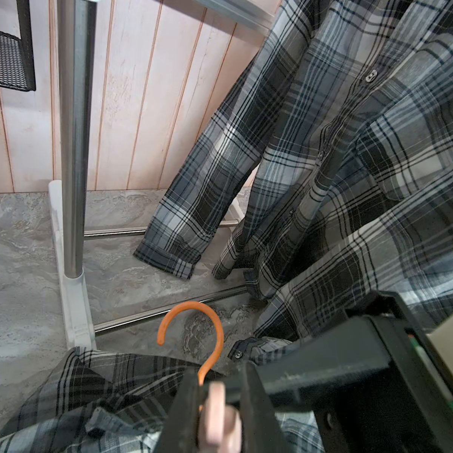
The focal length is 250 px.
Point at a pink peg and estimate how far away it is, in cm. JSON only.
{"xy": [217, 416], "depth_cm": 6.7}
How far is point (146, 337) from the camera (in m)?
0.40
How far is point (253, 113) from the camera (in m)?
0.39
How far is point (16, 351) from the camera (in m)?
0.32
